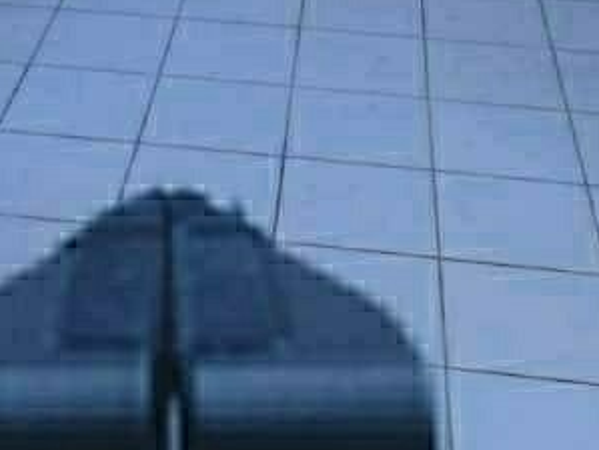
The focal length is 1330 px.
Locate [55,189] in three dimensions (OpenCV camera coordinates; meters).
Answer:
(-0.406, -0.060, 2.188)

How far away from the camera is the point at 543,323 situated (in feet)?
6.507

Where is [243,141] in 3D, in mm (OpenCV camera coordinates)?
(-99, -149, 2341)

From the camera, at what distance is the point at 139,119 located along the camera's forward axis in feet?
7.822

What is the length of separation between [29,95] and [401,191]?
0.719 meters

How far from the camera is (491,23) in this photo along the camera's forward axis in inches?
108.78

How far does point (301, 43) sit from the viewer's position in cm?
264.9

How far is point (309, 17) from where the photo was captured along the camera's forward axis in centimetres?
274.8

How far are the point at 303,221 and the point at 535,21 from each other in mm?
893

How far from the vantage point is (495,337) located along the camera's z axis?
1.951m

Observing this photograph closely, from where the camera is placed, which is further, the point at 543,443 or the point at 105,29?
the point at 105,29

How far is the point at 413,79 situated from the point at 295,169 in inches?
15.66

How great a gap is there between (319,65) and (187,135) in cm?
36.7

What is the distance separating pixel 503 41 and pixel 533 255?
0.720 meters

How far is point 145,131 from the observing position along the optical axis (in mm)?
2354

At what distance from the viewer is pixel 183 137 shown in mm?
2342

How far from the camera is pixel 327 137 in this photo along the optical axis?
2368 mm

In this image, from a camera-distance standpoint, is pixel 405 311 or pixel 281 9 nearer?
pixel 405 311

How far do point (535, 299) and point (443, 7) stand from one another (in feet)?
3.191

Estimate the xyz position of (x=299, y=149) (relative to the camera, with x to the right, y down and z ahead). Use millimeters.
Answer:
(-1, -134, 2332)
